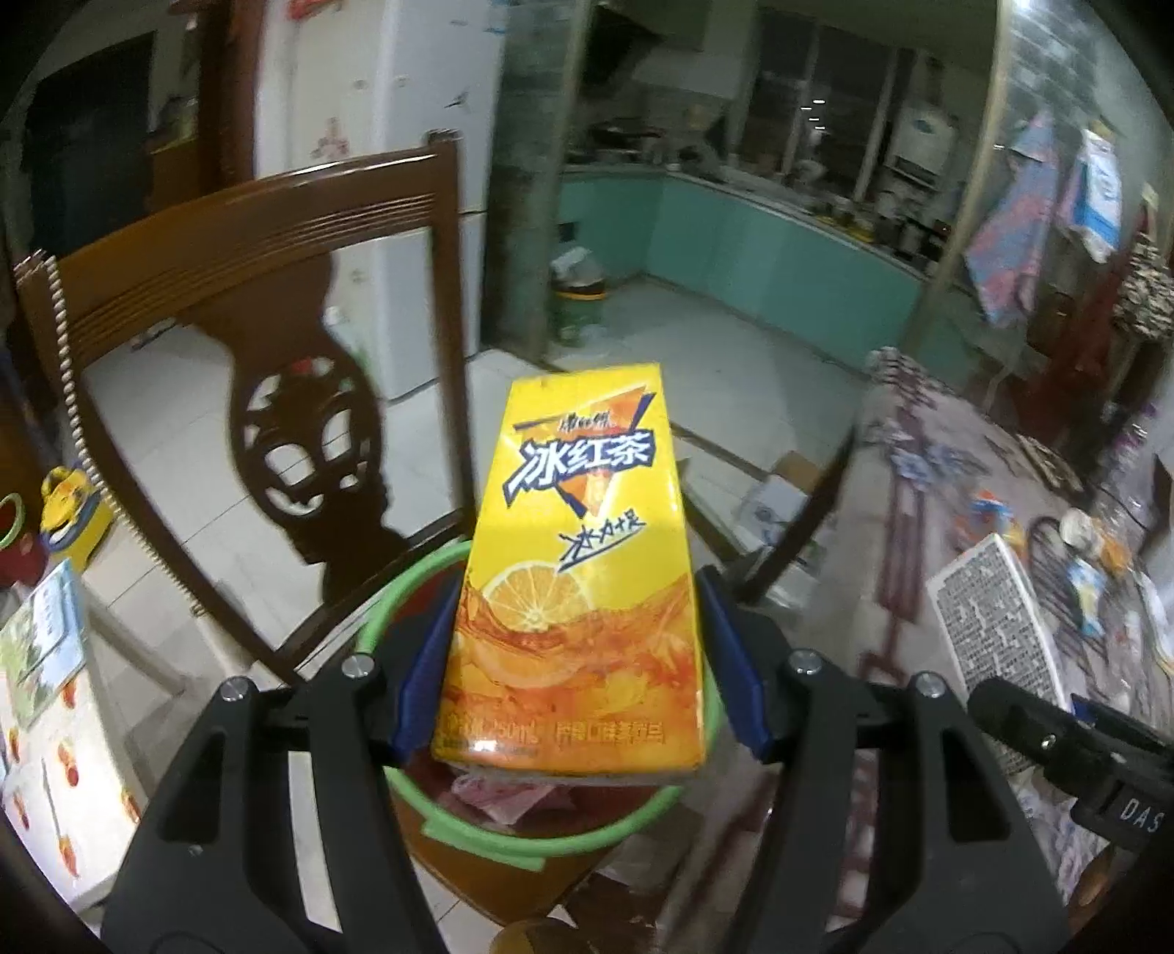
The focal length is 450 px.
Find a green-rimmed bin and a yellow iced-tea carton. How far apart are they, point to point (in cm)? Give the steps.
Green-rimmed bin: at (513, 843), depth ≈ 18.6 cm
Yellow iced-tea carton: at (579, 573), depth ≈ 10.4 cm
Offset in the image plane ≈ 19.5 cm
Depth offset = 18.6 - 10.4 = 8.2 cm
Distance = √(offset in the image plane² + depth offset²) = √(19.5² + 8.2²) = 21.2 cm
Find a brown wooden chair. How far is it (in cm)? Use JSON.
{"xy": [243, 308], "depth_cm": 26.9}
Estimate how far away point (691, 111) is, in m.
2.38
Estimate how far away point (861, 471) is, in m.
0.40
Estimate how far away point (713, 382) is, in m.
1.93
